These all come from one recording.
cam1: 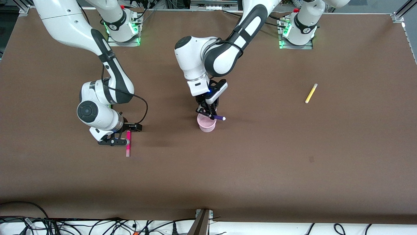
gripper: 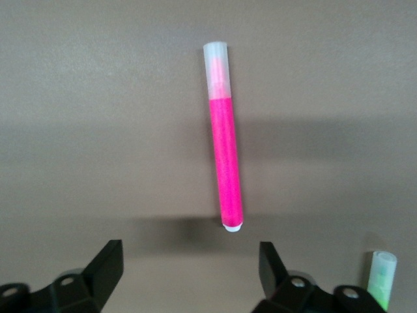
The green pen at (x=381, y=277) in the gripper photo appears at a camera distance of 19.7 cm.
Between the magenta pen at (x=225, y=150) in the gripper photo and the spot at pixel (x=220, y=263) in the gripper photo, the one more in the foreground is the magenta pen at (x=225, y=150) in the gripper photo.
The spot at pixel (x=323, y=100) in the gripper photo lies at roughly 17.7 cm from the camera.
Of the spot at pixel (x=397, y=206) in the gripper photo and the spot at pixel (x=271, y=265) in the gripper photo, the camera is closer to the spot at pixel (x=271, y=265) in the gripper photo.
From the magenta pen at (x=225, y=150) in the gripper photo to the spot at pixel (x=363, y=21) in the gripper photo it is 12.6 cm.
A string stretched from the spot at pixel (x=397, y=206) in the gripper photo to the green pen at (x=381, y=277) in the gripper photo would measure 5.8 cm.
